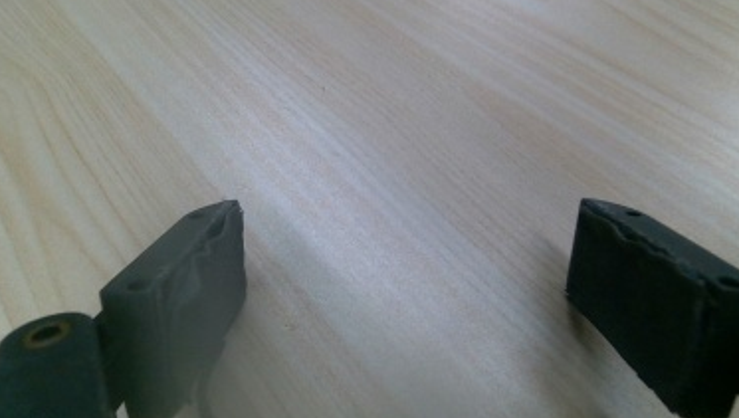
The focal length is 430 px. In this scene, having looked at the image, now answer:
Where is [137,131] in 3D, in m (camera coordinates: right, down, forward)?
(-0.069, -0.023, 0.127)

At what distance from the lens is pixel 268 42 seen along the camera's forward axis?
14.4 centimetres

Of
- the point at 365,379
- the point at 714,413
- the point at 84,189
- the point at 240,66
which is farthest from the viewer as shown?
the point at 240,66

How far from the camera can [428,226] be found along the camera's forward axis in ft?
0.367

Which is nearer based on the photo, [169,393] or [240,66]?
[169,393]

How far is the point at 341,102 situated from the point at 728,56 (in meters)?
0.128

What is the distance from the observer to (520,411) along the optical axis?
0.092m

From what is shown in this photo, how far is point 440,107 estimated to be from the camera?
0.130 metres

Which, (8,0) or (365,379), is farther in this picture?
(8,0)

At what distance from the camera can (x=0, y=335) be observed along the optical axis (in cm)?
9.9

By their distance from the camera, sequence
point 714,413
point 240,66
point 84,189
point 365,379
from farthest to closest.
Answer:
point 240,66, point 84,189, point 365,379, point 714,413

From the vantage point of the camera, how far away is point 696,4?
0.496ft

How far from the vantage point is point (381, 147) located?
12.3 centimetres

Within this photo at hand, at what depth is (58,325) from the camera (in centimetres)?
5.7

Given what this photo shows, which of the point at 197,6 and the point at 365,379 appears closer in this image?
the point at 365,379

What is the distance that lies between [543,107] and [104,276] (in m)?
0.130

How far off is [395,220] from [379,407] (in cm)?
4.4

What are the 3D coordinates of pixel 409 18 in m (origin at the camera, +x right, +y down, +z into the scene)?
(0.014, -0.066, 0.149)

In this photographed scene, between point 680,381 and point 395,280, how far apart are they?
0.058 metres

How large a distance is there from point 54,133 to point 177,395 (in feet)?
0.338

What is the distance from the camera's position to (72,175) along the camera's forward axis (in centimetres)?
12.0

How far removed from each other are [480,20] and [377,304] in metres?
0.106

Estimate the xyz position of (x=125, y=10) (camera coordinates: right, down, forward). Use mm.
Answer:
(-87, -71, 152)
